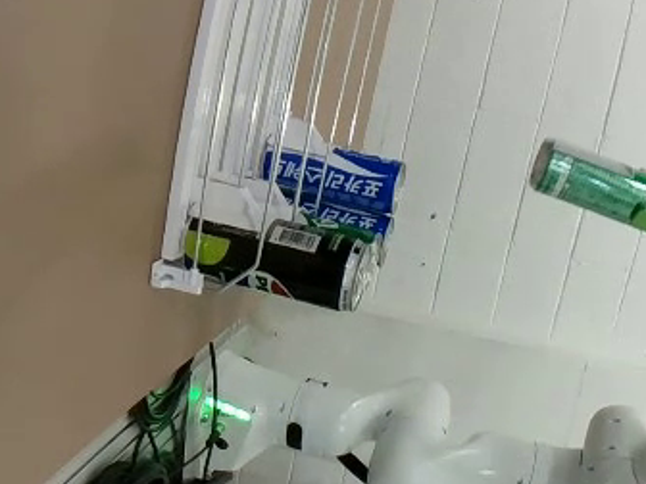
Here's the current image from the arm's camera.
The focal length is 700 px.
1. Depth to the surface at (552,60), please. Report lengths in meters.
1.973
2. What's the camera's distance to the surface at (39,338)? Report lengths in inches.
14.8
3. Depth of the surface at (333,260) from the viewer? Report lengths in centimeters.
49.0
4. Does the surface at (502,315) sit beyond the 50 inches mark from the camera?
yes
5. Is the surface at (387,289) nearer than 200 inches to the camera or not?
yes
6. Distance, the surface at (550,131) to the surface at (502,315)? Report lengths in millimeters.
590
